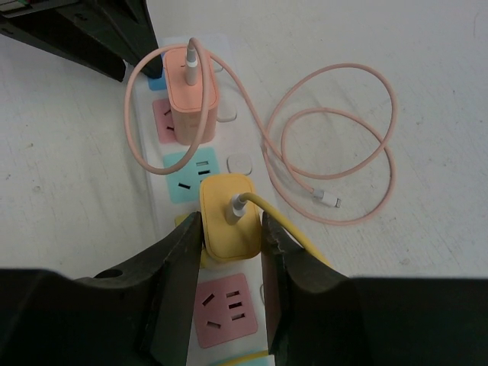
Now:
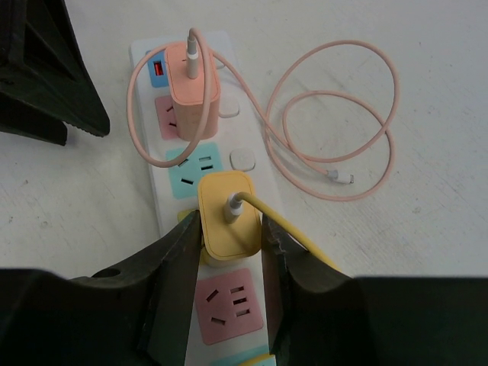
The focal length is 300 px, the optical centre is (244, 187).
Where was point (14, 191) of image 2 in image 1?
[18, 151]
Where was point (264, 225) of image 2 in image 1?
on the gripper
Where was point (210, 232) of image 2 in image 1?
moved
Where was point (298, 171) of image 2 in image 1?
[287, 186]
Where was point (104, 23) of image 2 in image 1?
hidden
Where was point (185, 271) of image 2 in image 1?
on the gripper
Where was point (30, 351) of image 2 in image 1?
on the gripper
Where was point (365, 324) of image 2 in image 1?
on the gripper
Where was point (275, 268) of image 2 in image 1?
on the gripper
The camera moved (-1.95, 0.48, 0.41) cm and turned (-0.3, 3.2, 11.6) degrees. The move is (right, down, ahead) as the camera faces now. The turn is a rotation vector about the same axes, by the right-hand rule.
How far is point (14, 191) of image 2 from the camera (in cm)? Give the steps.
Match in image 1: (18, 151)
Lens distortion: small
Corrected for the turn = (18, 151) rotated by (0.3, -3.2, -11.6) degrees = (-12, 198)
Shift in x = -12 - 14 = -26 px
Pixels from centre = -12 - 244 = -256 px
Depth = (focal length × move right - pixels from centre × move ahead) / shift = (300 × (-1.95) - (-256) × 0.41) / (-26) = (-585 - (-104.96)) / (-26) = -480.04 / (-26) = 18.5 cm
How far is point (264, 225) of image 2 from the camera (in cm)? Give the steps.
Match in image 1: it moves with the camera, so can't triangulate
Estimated depth ≈ 12.6 cm
